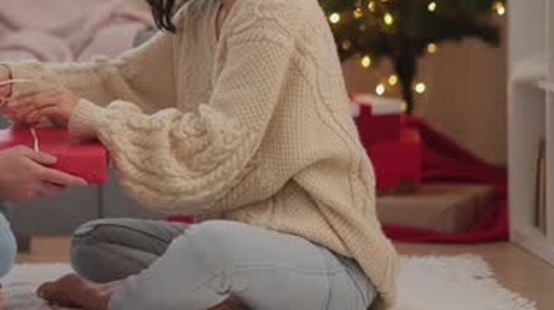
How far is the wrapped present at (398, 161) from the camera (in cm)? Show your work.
Edges: (404, 128), (404, 190)
Real size: about 15.0 cm
Apparent size = 190 - 128 = 62 px
Focal length: about 1710 px
Depth = focal length * real size / apparent size = 1710 * 15.0 / 62 = 413.7 cm
